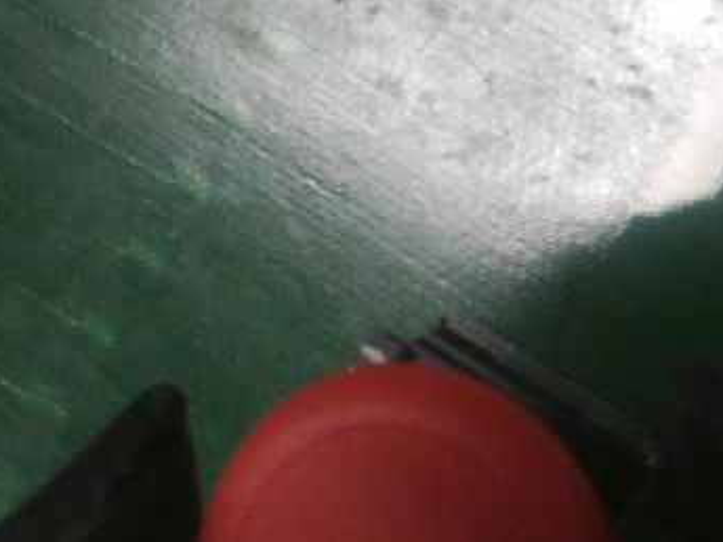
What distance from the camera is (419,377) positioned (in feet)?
0.341

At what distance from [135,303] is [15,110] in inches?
1.64

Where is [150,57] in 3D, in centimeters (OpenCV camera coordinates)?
(-3.7, -3.7, 18.0)

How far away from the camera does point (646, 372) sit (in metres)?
0.158

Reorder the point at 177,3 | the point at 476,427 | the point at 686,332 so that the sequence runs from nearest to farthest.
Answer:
the point at 476,427
the point at 686,332
the point at 177,3

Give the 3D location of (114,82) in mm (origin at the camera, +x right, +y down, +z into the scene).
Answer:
(-43, -33, 182)

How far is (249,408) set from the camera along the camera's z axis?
0.174m

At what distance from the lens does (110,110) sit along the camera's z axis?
0.596ft

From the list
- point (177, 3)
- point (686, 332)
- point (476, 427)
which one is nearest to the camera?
point (476, 427)

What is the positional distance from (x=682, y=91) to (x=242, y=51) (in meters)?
0.073

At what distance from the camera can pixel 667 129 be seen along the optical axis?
6.16 inches

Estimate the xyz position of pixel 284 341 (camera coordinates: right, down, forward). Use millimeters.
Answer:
(-13, 11, 173)

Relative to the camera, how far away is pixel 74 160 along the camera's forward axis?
0.183 meters

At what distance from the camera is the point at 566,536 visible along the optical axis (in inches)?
3.74

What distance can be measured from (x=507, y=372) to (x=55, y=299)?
0.262 ft

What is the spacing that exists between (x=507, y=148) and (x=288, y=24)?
4.3 centimetres

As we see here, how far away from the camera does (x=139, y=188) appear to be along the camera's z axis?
0.180 meters

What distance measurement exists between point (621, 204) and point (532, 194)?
1.4cm

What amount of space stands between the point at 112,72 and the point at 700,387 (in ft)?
0.388

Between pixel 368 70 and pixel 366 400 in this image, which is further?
pixel 368 70

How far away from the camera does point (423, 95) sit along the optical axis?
6.57 inches

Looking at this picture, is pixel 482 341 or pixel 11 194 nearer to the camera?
pixel 482 341

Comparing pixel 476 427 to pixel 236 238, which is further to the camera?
pixel 236 238
